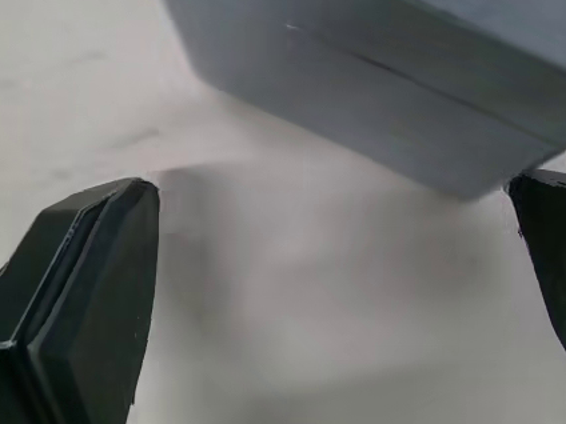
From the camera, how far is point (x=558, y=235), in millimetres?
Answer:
84
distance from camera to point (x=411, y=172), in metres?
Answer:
0.105
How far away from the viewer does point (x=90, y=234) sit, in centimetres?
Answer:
7.1
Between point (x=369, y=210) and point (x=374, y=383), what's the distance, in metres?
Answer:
0.033
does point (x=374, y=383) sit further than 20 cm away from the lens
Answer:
No.
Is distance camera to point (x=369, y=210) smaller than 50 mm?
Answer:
No.
